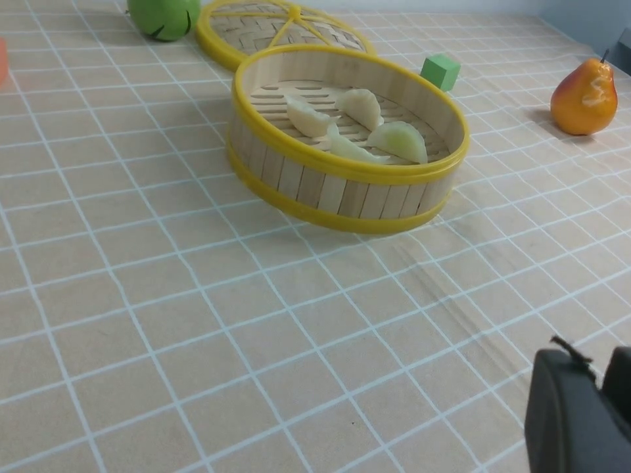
[request] What is the true length of the dumpling at pixel x=357, y=104, not its size in pixels?
A) 2 in
B) 4 in
[reply] A)
[request] Does the dumpling at pixel x=357, y=104 stretch wider than 3 in?
A) No
B) Yes
[reply] A)
